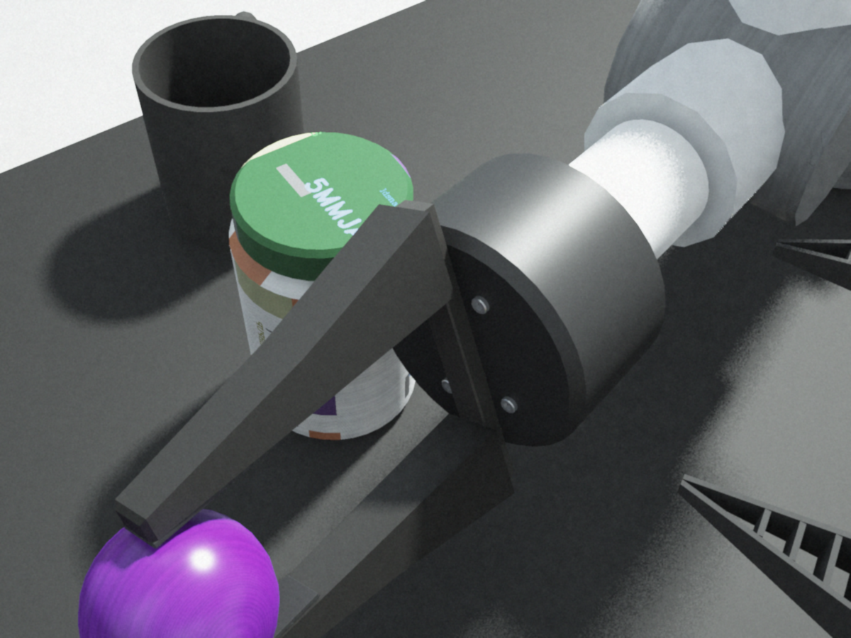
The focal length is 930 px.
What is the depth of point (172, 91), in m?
0.441
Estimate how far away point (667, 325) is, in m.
0.426
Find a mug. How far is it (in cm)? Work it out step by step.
Pixel: (214, 135)
Edges: (152, 150), (302, 111)
Span in pixels = √((302 − 152)² + (150 − 111)²) = 155 px
Physical span ≈ 6.9 cm
Depth = focal length × physical span ÷ span in pixels = 930 × 6.9 ÷ 155 = 41.4 cm
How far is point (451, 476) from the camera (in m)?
0.252
